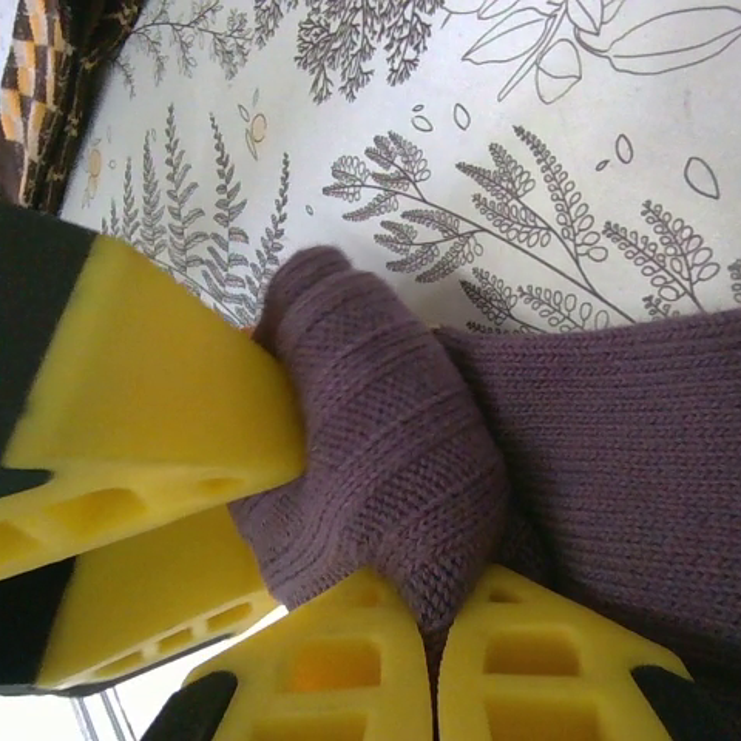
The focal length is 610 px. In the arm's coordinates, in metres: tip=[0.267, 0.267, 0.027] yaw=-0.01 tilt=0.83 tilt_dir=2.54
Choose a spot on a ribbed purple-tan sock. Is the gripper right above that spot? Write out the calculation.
Ribbed purple-tan sock: pixel (710, 470)
Where the gripper would land: (512, 564)
Gap right in the picture ≈ 0.037 m
Gap up in the picture ≈ 0.022 m
Picture right, in the arm's axes = (cos(yaw), sin(yaw)) = (cos(-0.01), sin(-0.01)) = (1.000, -0.010)
Picture up, in the arm's axes = (-sin(yaw), cos(yaw)) = (0.010, 1.000)
Move = gap right × picture right + gap up × picture up = 0.037 × (1.000, -0.010) + 0.022 × (0.010, 1.000) = (0.037, 0.022) m
New position = tip + move = (0.267, 0.267) + (0.037, 0.022) = (0.304, 0.289) m
Length of the move = √(0.037² + 0.022²) = 0.043 m
Lined up (within 0.02 m)? 0.043 ≥ 0.02, so no
